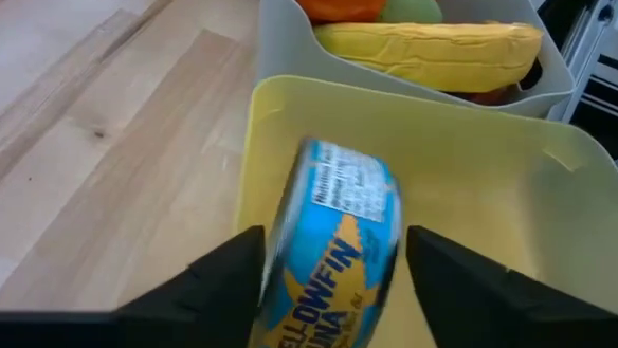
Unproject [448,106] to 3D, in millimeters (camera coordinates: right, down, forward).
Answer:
(76, -37, 187)

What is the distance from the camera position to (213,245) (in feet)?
0.551

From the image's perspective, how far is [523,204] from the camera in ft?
0.765

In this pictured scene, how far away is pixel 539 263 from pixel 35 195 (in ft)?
0.939

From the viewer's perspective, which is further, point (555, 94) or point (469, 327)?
point (555, 94)

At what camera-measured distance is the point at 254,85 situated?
0.790 ft

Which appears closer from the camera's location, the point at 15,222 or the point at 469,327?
the point at 469,327

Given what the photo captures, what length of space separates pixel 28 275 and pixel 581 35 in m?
0.358

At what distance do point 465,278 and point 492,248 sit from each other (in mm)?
167

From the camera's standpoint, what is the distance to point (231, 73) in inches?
9.51

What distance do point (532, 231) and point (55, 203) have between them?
27.9 cm

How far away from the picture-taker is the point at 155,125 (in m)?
0.198

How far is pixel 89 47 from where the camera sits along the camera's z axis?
218 millimetres

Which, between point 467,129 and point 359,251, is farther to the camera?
point 467,129

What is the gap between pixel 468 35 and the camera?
0.187 m

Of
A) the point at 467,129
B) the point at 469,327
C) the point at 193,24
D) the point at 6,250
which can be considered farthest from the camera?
the point at 193,24

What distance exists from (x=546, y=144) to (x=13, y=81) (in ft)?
1.032

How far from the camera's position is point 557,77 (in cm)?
21.3

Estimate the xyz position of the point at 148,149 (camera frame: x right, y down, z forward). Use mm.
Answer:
(-89, -13, 188)

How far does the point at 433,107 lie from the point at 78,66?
8.31 inches

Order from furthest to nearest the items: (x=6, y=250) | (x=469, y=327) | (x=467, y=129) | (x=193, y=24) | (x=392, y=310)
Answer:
1. (x=193, y=24)
2. (x=467, y=129)
3. (x=392, y=310)
4. (x=6, y=250)
5. (x=469, y=327)

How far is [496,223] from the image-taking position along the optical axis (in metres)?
0.228

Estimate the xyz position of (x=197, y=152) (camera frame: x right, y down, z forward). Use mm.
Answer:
(-64, -12, 196)
